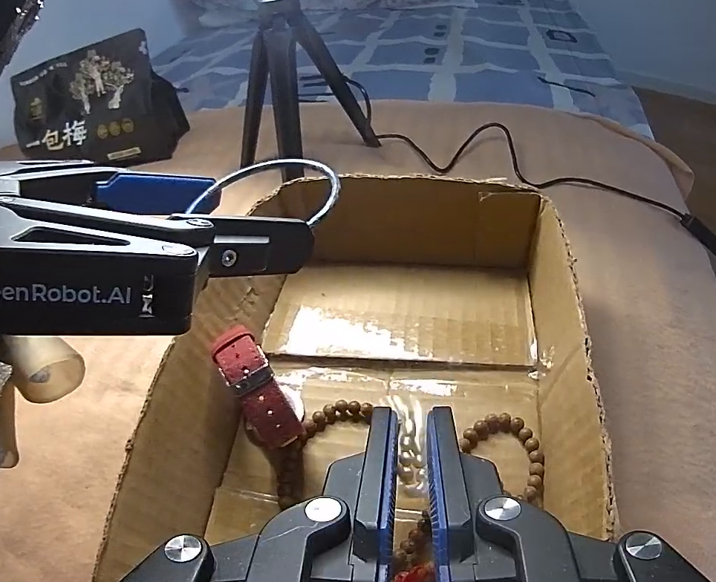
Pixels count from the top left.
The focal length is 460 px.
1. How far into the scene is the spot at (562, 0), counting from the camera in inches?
approx. 38.9 inches
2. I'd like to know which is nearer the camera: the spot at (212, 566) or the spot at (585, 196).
the spot at (212, 566)
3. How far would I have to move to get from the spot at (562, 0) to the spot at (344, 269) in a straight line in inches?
approx. 47.0 inches
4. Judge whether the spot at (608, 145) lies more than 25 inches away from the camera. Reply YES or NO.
NO
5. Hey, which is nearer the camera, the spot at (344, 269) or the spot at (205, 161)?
the spot at (344, 269)
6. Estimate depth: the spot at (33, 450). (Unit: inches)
approx. 9.2 inches
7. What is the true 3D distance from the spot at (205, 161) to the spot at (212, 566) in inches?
approx. 17.7 inches
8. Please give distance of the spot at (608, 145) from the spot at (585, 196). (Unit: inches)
approx. 4.3 inches
